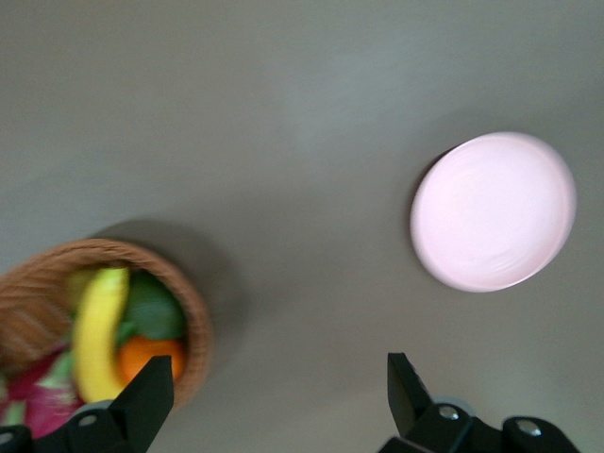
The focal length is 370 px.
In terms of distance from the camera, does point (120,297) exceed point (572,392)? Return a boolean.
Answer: false
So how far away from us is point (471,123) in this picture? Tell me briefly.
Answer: Close to 45.0 cm.
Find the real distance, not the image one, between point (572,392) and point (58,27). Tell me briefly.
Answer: About 83.4 cm, straight-line.
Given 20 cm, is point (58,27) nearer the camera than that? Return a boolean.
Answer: false
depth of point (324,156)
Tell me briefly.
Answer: Estimated at 45.5 cm.
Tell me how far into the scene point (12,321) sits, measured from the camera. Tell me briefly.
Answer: Around 47.4 cm.
